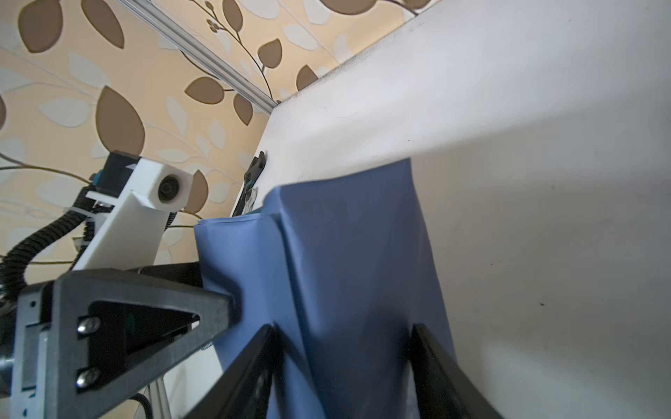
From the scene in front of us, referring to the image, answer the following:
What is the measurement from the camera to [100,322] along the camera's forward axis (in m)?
0.117

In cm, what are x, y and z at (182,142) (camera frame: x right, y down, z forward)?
(-43.3, -15.4, 62.8)

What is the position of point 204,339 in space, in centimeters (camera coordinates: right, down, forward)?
(-7.0, 6.5, 11.8)

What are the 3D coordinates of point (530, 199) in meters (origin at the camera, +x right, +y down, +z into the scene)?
(0.139, -0.003, 0.174)

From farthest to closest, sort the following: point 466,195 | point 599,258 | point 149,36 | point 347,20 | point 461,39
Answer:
point 149,36 → point 347,20 → point 461,39 → point 466,195 → point 599,258

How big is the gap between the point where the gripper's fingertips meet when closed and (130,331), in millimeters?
128

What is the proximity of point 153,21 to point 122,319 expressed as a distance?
0.743 m

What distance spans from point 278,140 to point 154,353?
0.530 metres

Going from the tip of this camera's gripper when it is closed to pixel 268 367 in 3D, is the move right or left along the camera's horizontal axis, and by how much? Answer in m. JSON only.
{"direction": "left", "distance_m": 0.022}

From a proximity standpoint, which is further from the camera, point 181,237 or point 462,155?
point 181,237

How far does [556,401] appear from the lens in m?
0.130

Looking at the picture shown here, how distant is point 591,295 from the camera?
13.5 centimetres

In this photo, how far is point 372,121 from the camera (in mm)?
347

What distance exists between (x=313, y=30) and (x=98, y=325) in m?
0.546

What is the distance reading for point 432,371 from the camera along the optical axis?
77mm

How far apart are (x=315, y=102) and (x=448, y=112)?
13.42 inches

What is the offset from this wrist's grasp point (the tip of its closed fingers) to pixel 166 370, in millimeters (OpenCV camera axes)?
(-89, 29, 24)

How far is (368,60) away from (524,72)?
0.276 metres

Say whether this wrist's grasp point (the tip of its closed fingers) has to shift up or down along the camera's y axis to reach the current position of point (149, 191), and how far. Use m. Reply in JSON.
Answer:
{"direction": "up", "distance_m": 0.058}

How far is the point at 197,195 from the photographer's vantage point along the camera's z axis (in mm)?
654

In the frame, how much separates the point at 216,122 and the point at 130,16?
0.881 ft

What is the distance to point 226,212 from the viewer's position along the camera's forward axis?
706mm

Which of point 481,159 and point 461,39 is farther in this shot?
point 461,39

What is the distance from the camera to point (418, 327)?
3.60 inches

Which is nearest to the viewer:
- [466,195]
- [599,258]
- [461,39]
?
[599,258]

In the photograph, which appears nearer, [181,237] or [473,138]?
[473,138]

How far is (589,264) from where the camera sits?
141 millimetres
